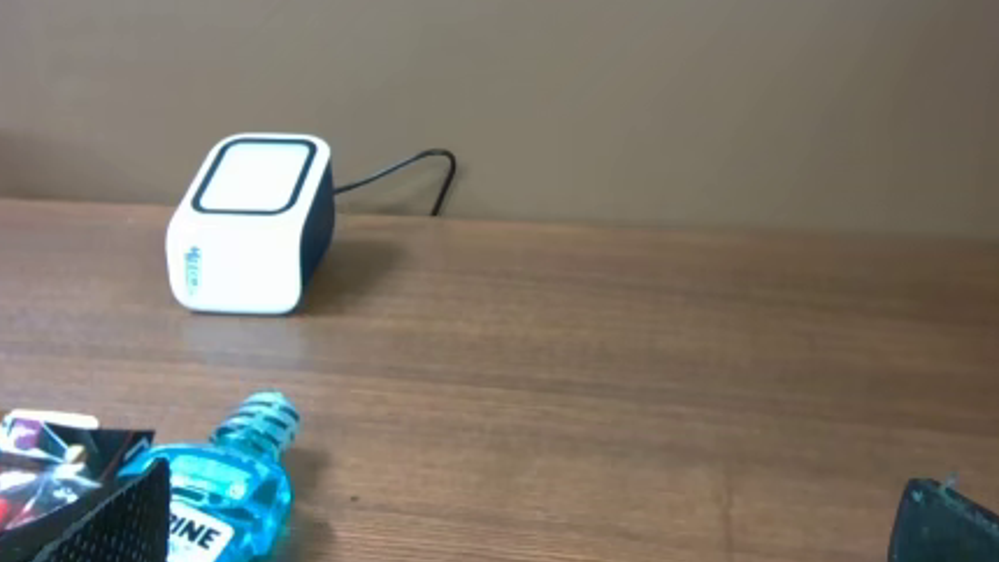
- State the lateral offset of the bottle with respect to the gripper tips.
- Left 12.3 cm.
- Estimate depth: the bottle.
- 30.4 cm.
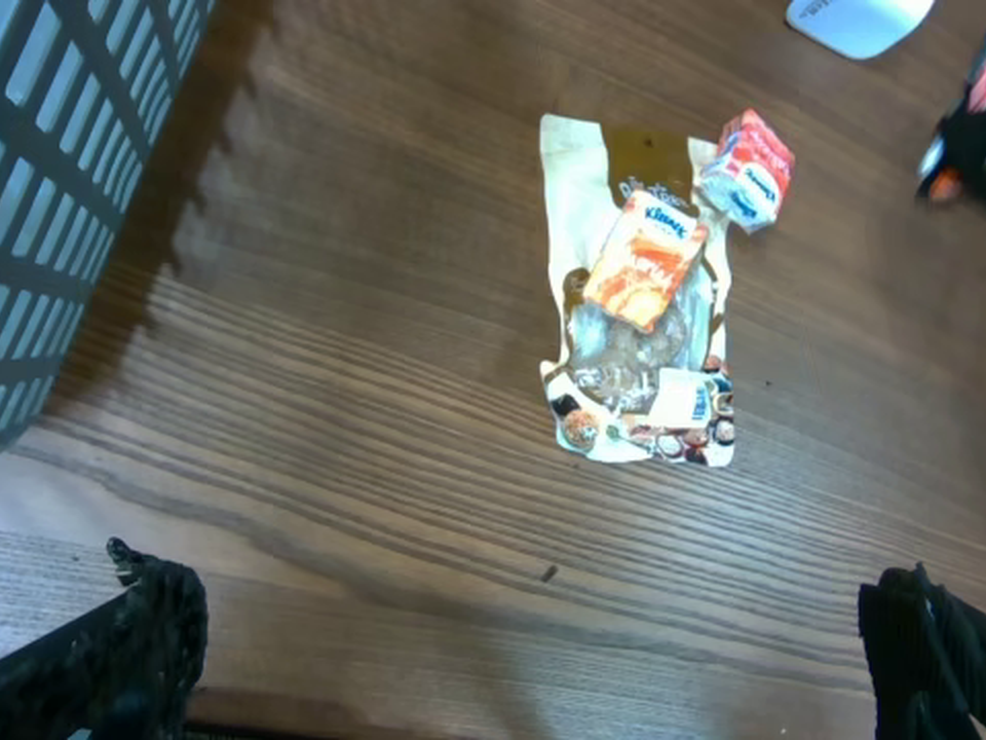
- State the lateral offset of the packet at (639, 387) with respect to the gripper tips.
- Right 6.6 cm.
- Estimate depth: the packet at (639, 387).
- 43.4 cm.
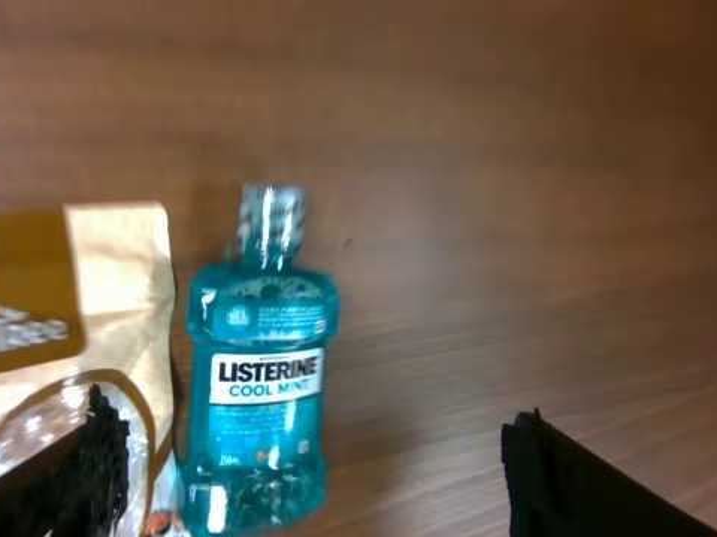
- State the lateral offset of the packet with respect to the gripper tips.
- Left 12.8 cm.
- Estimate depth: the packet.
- 19.9 cm.
